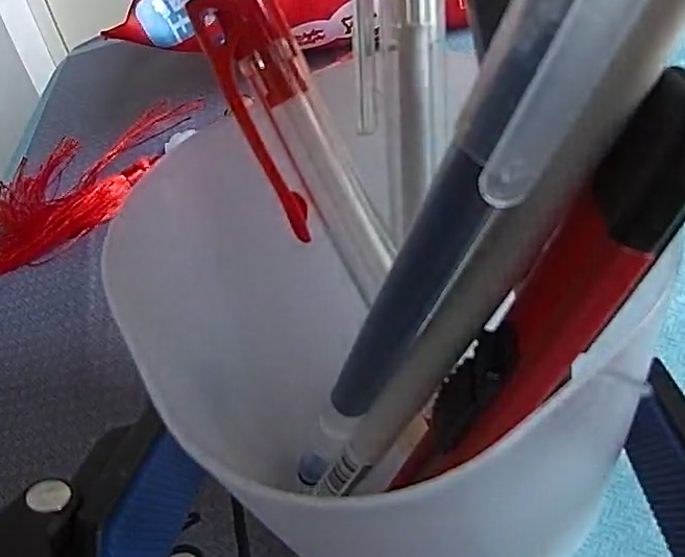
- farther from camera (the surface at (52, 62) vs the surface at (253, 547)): The surface at (52, 62).
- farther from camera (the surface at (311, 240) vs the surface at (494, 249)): The surface at (311, 240).
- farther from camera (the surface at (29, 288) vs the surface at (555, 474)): The surface at (29, 288).
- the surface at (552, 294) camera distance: 7.0 cm.
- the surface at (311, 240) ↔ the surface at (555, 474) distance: 5.6 cm.
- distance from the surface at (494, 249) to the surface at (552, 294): 0.9 cm.
